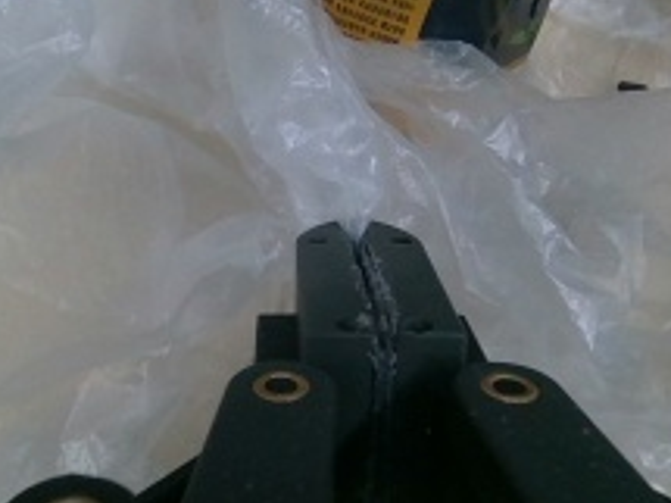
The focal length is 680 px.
Range to the spot at pixel (x=117, y=54)? Use a full sentence. The distance between the lens and the spot at pixel (x=117, y=54) is 16.5 centimeters.
Camera distance of the spot at pixel (x=401, y=173)? Use a full sentence. In this image, the depth of the spot at pixel (x=401, y=173) is roughly 12.7 centimeters.
What's the distance from my viewpoint to the spot at pixel (x=129, y=457)? Use a full sentence. The range from the camera to the spot at pixel (x=129, y=457) is 12.6 centimeters.
Please compute the straight-line distance between the spot at pixel (x=176, y=442) and the spot at pixel (x=129, y=457). Use a full sentence. Going straight from the spot at pixel (x=176, y=442) to the spot at pixel (x=129, y=457) covers 0.9 centimeters.
Let me know the depth of the spot at pixel (x=669, y=185). Use a full sentence. The spot at pixel (x=669, y=185) is at a depth of 16.9 centimeters.
What's the depth to the spot at pixel (x=382, y=260)? Use a full sentence. The spot at pixel (x=382, y=260) appears at a camera distance of 9.6 centimeters.
What's the depth to the spot at pixel (x=488, y=301)? Use a full sentence. The depth at the spot at pixel (x=488, y=301) is 13.6 centimeters.
Is distance camera to the spot at pixel (x=176, y=442) smaller than 30 centimeters? Reply YES or NO. YES
